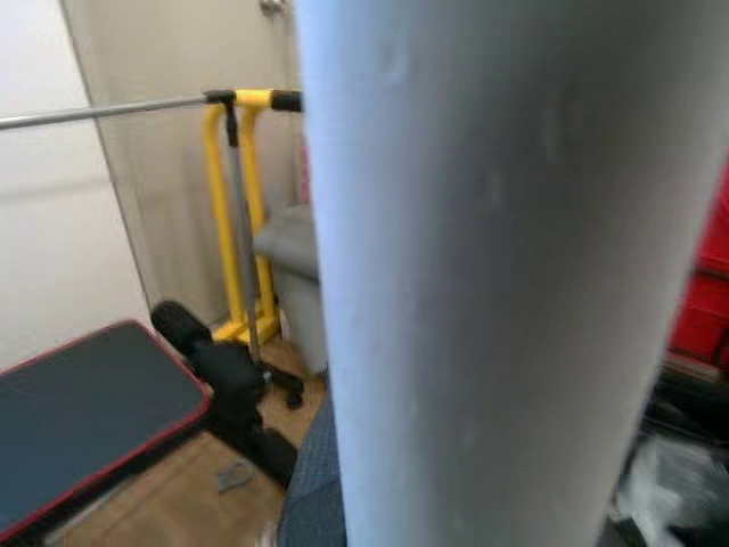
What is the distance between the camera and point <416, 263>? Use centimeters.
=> 6.5 cm
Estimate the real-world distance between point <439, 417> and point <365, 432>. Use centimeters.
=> 1.5 cm
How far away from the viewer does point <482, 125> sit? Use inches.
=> 2.2 in
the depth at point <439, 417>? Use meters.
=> 0.071 m
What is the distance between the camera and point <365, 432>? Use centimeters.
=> 8.0 cm
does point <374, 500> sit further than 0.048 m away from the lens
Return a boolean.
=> true
